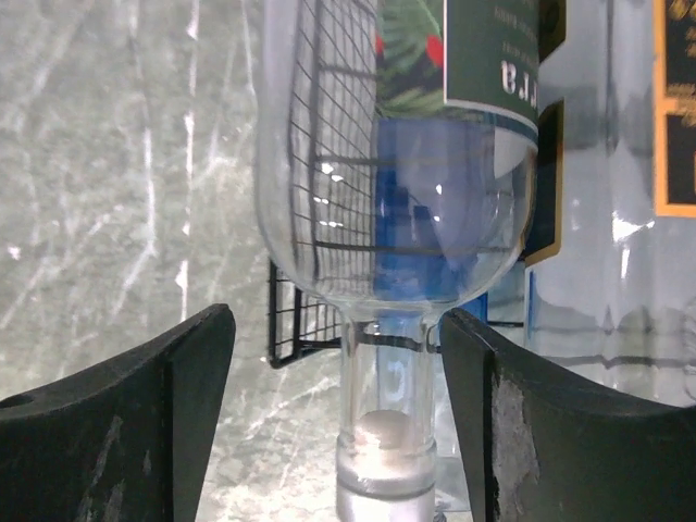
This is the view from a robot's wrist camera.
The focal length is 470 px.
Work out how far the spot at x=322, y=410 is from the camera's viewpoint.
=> About 33.2 cm.
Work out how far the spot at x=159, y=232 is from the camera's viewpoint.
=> About 37.6 cm.
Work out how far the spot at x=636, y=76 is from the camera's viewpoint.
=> About 12.3 cm.
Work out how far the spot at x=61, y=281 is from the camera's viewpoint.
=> About 40.5 cm.
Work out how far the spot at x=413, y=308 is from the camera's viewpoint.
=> About 12.8 cm.
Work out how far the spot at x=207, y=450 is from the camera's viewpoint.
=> About 12.4 cm.
